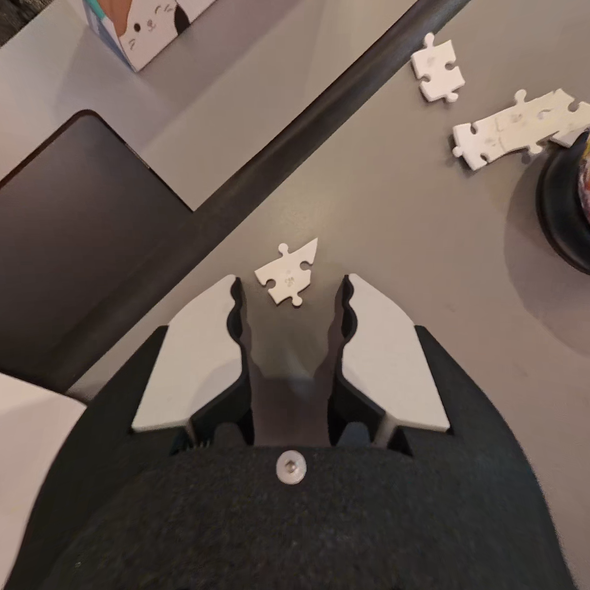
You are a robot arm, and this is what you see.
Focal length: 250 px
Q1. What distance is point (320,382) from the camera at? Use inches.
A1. I'd estimate 5.6 in.

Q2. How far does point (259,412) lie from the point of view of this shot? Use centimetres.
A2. About 14.2 cm.

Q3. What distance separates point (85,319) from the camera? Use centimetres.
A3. Point (85,319) sits about 14.4 cm away.

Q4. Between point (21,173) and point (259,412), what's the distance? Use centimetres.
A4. Best guess: 20.1 cm.

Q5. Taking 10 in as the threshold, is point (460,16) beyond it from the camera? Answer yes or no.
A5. No

